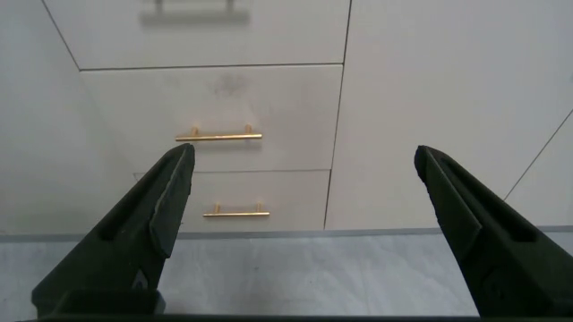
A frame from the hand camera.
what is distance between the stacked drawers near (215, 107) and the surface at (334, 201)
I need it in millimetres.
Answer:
322 millimetres
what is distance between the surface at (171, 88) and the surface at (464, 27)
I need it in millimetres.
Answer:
423 millimetres
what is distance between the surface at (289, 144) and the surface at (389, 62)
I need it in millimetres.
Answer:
208 millimetres
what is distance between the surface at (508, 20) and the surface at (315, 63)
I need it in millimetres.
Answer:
261 millimetres
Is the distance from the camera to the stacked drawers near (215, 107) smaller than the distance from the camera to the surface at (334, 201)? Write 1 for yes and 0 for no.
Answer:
1
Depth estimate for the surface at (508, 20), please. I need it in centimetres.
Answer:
38.8 centimetres
